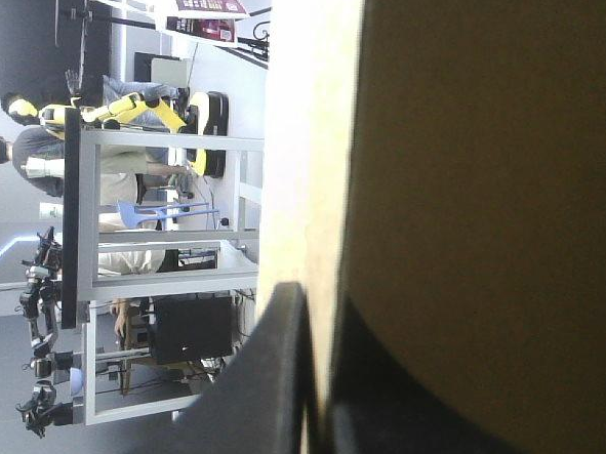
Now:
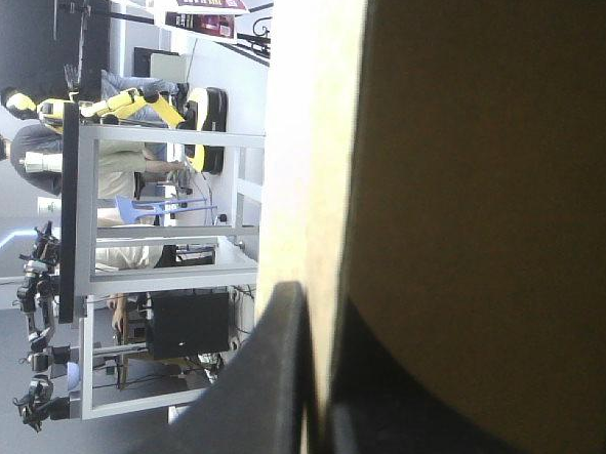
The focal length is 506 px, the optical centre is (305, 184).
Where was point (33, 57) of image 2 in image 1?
[34, 63]
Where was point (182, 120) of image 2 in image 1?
[183, 124]
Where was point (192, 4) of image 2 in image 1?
[192, 9]
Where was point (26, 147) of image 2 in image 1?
[27, 150]
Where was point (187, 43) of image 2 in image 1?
[187, 48]
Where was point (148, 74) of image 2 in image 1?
[149, 79]
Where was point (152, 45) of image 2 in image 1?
[153, 50]
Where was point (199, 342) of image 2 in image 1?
[202, 347]
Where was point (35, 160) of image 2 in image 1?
[37, 165]
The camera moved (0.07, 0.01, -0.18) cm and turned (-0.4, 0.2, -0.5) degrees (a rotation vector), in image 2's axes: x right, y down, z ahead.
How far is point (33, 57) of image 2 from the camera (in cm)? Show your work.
Match in image 1: (34, 63)
Lens distortion: small
With the camera's turn undone = (34, 63) rotated by (0.4, -0.2, 0.5) degrees = (32, 57)
Shift in x = 32 - 33 = -1 px, too small to triangulate
Estimated depth ~ 455.7 cm
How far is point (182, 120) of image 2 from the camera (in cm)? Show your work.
Match in image 1: (183, 124)
Lens distortion: small
With the camera's turn undone = (183, 124) rotated by (0.4, -0.2, 0.5) degrees = (182, 119)
Shift in y = 119 - 120 = -1 px, too small to triangulate
Estimated depth ~ 503.8 cm
